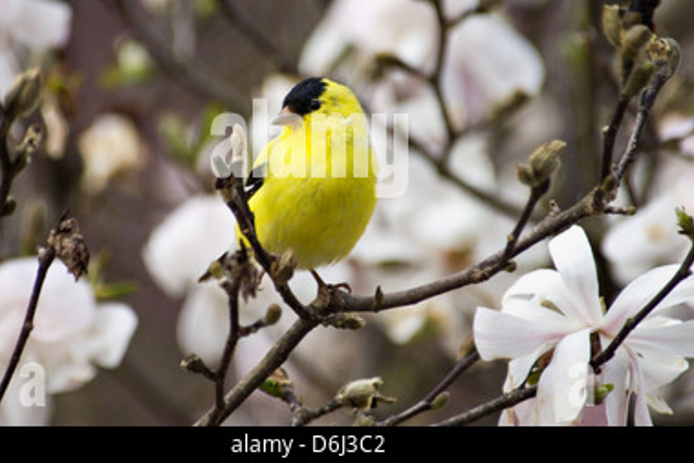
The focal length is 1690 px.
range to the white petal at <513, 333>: 66.8 centimetres
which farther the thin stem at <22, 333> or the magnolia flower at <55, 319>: the magnolia flower
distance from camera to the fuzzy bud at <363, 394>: 68.6 centimetres
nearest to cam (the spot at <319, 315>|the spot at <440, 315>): the spot at <319, 315>
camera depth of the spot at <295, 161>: 72.7 centimetres
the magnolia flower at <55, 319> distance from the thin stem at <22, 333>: 12.7 centimetres
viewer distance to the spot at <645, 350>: 67.8 centimetres
